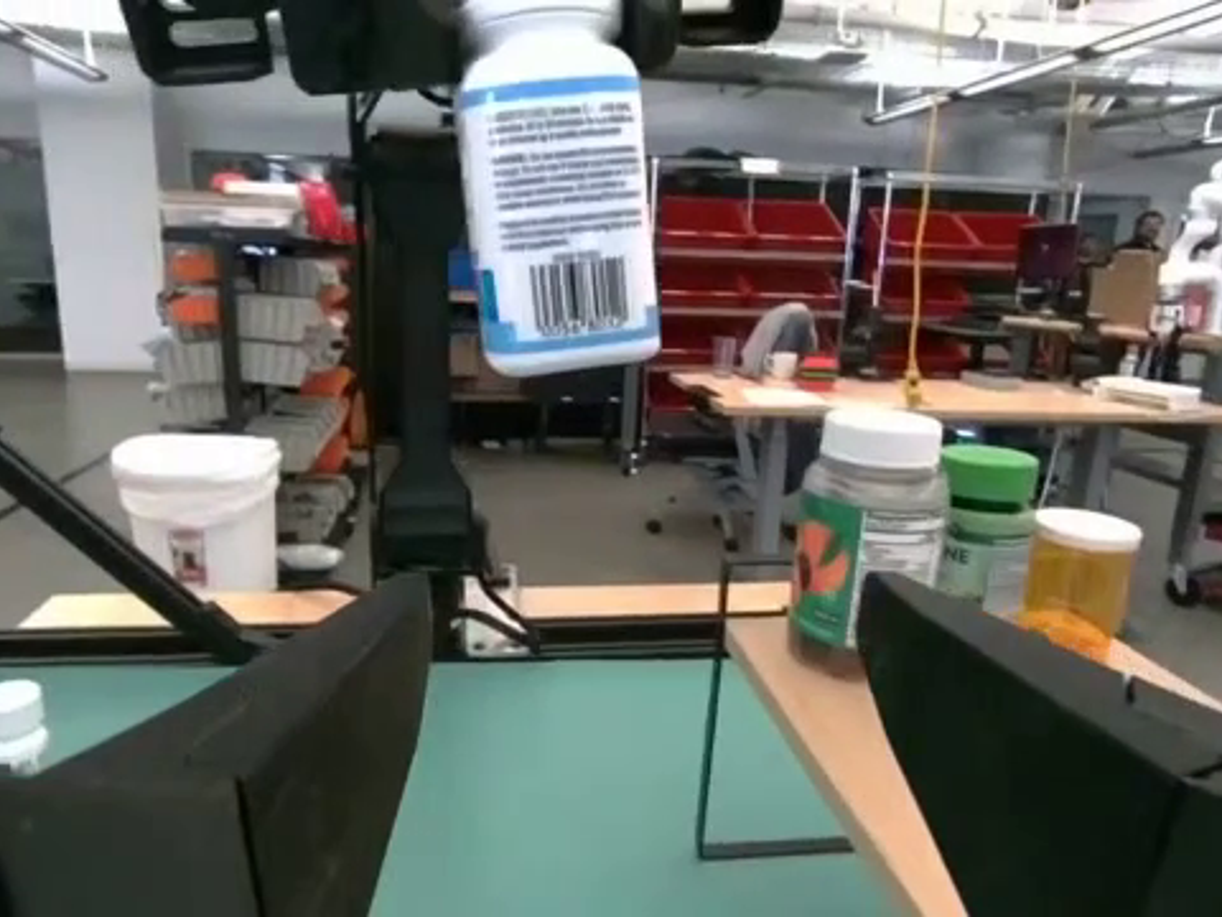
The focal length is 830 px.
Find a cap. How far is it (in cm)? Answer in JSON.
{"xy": [874, 436], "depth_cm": 34.7}
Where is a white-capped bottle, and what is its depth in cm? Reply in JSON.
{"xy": [8, 704], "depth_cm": 47.3}
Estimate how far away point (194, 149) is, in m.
4.84
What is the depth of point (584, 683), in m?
0.63
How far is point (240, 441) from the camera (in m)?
2.43
